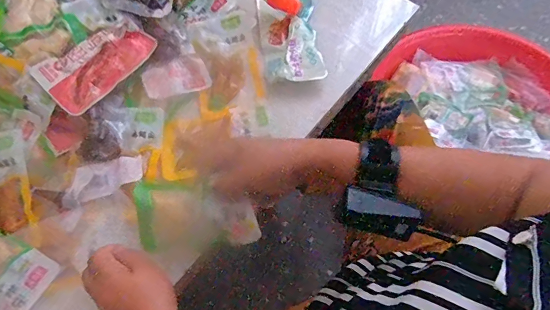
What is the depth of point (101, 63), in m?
0.452
